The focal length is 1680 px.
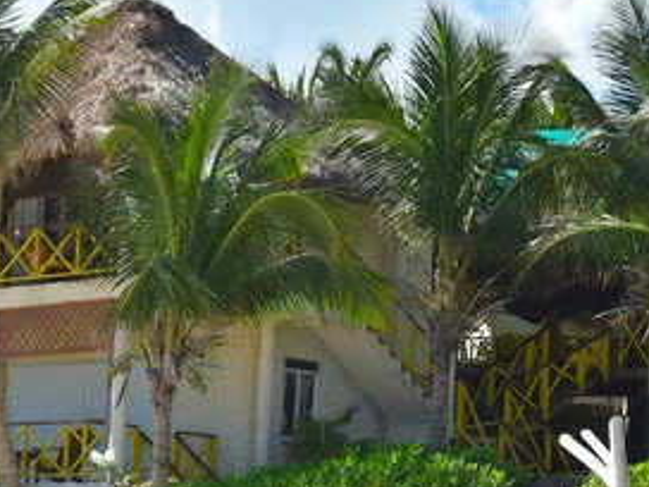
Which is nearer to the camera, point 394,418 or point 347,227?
point 347,227

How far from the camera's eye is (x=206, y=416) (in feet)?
65.7

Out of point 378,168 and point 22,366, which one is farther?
point 22,366

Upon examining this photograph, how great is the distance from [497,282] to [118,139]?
20.2 ft

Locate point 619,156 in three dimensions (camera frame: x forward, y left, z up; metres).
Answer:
(17.84, -3.10, 0.92)

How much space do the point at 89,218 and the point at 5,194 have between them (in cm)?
433

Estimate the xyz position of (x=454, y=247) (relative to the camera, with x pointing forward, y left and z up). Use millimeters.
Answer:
(18047, -1389, -38)

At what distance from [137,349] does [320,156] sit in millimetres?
3058

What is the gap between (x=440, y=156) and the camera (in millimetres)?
17834

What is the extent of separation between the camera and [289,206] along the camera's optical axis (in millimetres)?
16277

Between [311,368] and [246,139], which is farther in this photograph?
[311,368]

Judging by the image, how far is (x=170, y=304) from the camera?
16046mm

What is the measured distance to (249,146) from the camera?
56.3 feet

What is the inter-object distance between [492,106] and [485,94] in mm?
152

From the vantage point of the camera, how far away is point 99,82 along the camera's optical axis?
1986 centimetres

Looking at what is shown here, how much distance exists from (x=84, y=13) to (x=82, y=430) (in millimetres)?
4969

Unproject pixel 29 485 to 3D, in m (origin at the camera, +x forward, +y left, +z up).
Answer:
(19.49, 3.42, -2.81)

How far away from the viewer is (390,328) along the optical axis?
20631 millimetres

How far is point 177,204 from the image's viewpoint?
16.5 meters

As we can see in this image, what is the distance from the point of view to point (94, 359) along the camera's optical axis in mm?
20858

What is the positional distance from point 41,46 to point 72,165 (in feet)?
8.31
